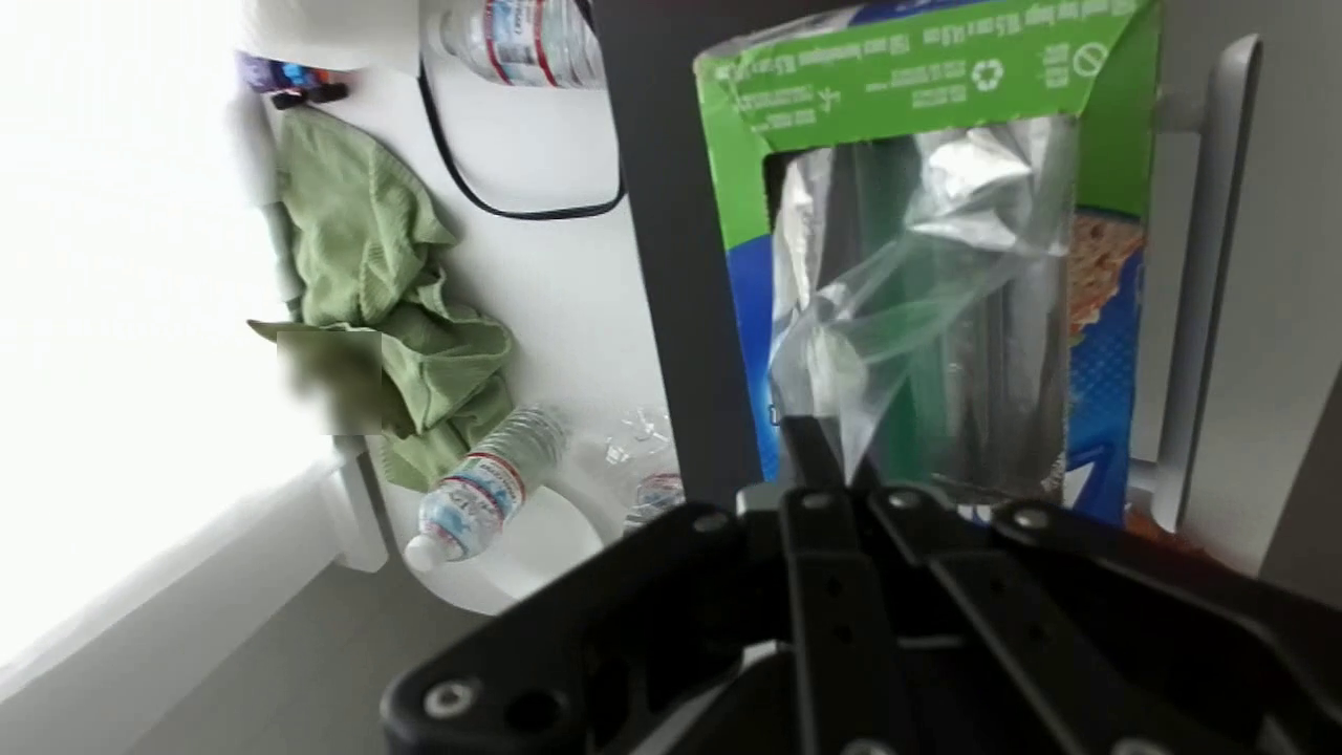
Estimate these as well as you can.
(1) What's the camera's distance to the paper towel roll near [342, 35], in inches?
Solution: 19.6 inches.
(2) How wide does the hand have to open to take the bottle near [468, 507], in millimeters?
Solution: 57 millimeters.
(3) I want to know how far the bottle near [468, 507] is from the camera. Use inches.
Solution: 22.9 inches.
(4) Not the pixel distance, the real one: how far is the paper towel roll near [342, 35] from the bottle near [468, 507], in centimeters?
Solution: 33.5 centimeters.
